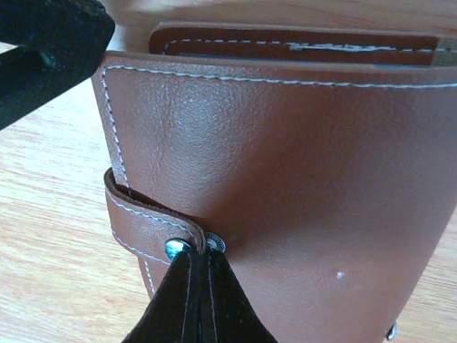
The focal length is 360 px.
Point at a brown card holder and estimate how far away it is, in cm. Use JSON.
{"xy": [321, 149], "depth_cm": 7.5}
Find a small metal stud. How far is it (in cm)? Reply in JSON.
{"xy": [174, 245], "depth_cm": 9.6}
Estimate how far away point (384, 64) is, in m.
0.072
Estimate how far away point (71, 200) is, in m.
0.123
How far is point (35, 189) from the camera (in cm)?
12.4
